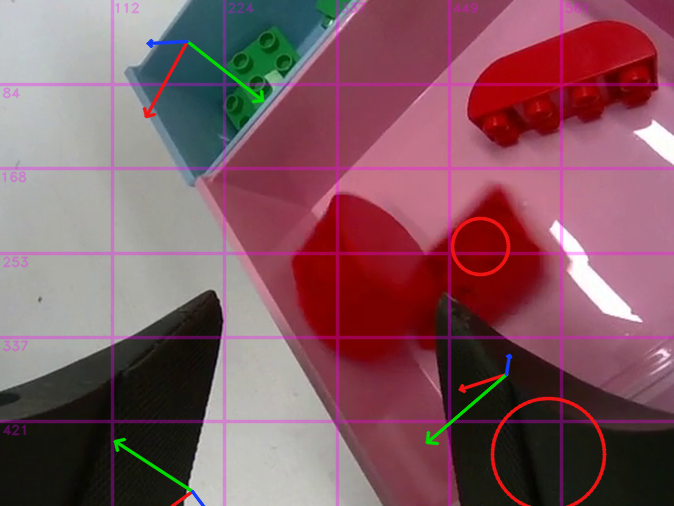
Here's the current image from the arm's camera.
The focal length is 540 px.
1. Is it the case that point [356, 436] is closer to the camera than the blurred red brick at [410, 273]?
Yes
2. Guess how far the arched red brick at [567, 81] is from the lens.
Estimated at 18 centimetres.
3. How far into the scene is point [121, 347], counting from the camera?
Somewhere near 10 centimetres.
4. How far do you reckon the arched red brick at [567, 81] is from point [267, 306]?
Roughly 13 centimetres in a straight line.
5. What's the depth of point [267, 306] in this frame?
Point [267, 306] sits about 19 centimetres away.
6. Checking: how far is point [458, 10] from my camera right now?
Looks like 21 centimetres.
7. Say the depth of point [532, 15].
Its depth is about 22 centimetres.
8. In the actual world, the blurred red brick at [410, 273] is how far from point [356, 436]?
Approximately 6 centimetres.
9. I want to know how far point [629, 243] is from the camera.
It's roughly 19 centimetres from the lens.
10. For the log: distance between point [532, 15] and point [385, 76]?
Looks like 7 centimetres.
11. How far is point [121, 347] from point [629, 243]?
Looks like 18 centimetres.
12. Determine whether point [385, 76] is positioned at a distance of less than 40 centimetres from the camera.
Yes
